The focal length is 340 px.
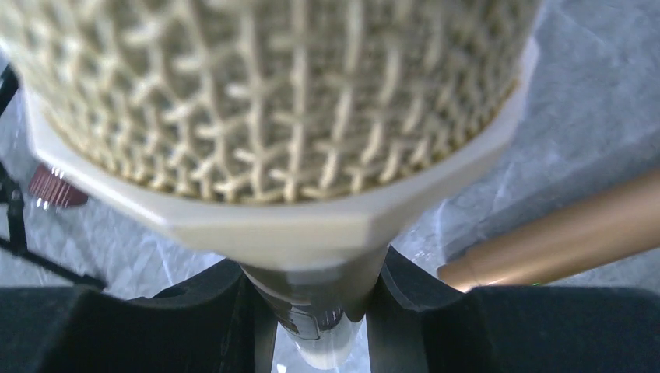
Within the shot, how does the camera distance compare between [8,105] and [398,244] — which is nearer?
[398,244]

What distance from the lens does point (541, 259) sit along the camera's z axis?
16.7 centimetres

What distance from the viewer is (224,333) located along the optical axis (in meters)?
0.064

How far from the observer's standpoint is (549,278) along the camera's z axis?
0.170 meters

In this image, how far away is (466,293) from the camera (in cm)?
3.4

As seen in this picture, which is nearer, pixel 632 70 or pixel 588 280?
pixel 632 70

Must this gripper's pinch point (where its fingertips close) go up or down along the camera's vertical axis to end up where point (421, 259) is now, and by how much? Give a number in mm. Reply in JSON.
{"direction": "down", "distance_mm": 28}

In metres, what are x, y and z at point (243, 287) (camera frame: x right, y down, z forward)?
(-0.022, 0.024, 0.079)

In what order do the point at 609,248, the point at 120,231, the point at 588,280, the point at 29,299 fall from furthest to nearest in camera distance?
the point at 120,231 > the point at 588,280 > the point at 609,248 > the point at 29,299

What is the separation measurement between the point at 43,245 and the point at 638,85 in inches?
18.20

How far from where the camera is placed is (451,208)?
20.0 cm

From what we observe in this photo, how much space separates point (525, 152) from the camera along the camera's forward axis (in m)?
0.184

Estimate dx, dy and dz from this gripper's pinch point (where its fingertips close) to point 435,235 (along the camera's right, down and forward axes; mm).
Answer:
(67, 13, 58)

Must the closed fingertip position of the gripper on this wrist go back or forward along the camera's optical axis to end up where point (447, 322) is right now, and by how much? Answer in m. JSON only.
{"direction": "back", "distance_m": 0.109}

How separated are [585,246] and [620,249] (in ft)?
0.047

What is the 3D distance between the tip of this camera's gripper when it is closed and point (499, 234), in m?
0.111

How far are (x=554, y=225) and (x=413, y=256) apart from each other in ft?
0.261

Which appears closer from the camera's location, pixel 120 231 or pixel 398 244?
pixel 398 244

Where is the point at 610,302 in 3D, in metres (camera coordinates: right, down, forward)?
(0.027, 0.011, 0.033)

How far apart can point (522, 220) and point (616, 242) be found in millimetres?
43

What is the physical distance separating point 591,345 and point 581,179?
18.4 centimetres

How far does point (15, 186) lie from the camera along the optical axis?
11.73 inches

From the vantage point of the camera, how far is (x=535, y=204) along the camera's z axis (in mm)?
187

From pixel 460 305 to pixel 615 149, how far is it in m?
0.191

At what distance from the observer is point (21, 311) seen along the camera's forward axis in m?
0.032

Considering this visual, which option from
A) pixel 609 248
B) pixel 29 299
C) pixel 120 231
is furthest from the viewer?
pixel 120 231

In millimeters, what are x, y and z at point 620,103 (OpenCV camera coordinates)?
(143, -41, 167)
